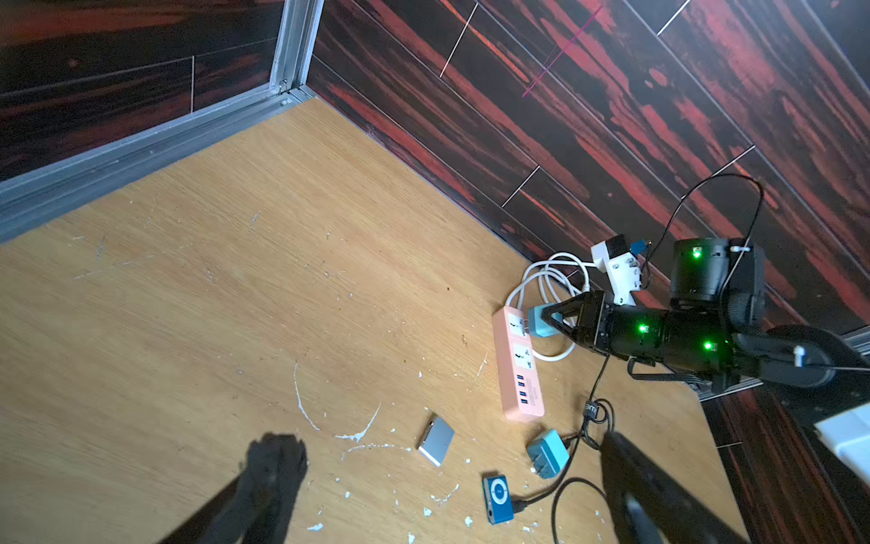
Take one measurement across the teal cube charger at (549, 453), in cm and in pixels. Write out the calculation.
True size ≈ 4.7 cm
Edge pixels: (533, 462), (564, 446)
Apparent size = √((564 − 533)² + (462 − 446)²) = 35 px
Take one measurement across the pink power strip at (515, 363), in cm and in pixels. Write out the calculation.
True size ≈ 5.7 cm
Edge pixels: (497, 367), (534, 360)
Apparent size = √((534 − 497)² + (367 − 360)²) = 38 px
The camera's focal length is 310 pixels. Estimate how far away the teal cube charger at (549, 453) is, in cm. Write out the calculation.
Distance = focal length × true size ÷ apparent size = 310 × 4.7 ÷ 35 = 41.6 cm
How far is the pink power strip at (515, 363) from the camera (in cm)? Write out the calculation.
Distance = focal length × true size ÷ apparent size = 310 × 5.7 ÷ 38 = 46.5 cm
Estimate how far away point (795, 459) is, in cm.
62.0
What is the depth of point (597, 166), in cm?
52.8
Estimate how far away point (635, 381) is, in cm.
63.7
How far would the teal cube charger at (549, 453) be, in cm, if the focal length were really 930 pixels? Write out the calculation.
Distance = focal length × true size ÷ apparent size = 930 × 4.7 ÷ 35 = 124.9 cm
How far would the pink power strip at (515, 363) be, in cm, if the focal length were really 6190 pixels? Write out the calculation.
Distance = focal length × true size ÷ apparent size = 6190 × 5.7 ÷ 38 = 928.5 cm
